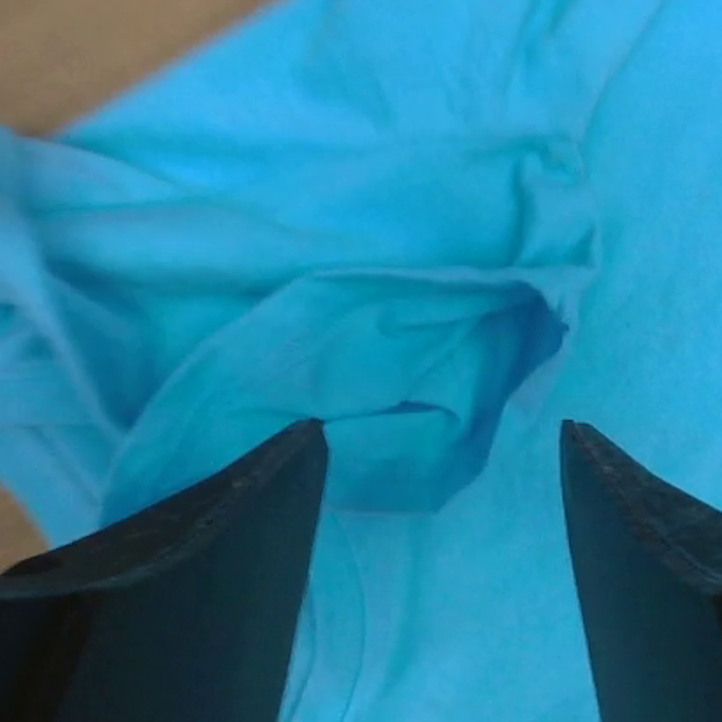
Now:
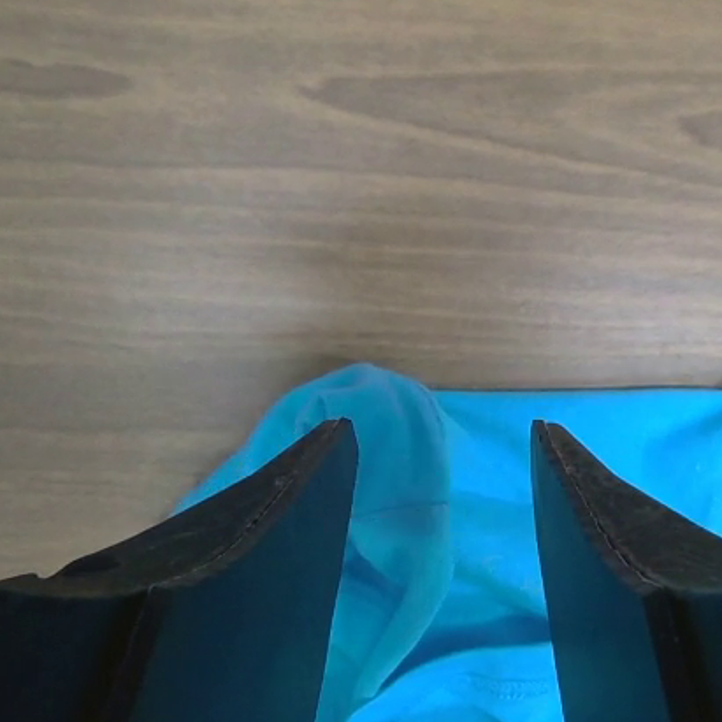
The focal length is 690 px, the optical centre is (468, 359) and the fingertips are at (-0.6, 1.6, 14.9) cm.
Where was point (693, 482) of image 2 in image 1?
[349, 82]
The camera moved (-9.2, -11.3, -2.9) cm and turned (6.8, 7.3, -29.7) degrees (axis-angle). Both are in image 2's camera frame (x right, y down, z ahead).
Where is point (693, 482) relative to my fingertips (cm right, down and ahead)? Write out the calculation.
Same point in image 1: (349, 82)
Lens distortion: small
Without the rotation = (349, 82) rotated by (-6.8, -7.3, 29.7) degrees = (398, 123)
Parallax in y = 123 - 482 = -359 px
Pixels from centre = 123 - 359 = -236 px
Depth = (focal length * move down - pixels from centre * move ahead) / parallax = (690 * (-11.3) - (-236) * (-2.9)) / (-359) = (-7797 - 684.4) / (-359) = -8481.4 / (-359) = 23.6 cm
Right of the camera = (x - centre x) * depth / focal length = (693 - 468) * 23.6 / 690 = 7.7 cm
Down from the camera = (y - centre y) * depth / focal length = (482 - 359) * 23.6 / 690 = 4.2 cm
From the fingertips = (right, down, depth) - fingertips = (7.7, 4.2, 23.6) - (-0.6, 1.6, 14.9) = (8.3, 2.6, 8.7) cm
Between the fingers? no
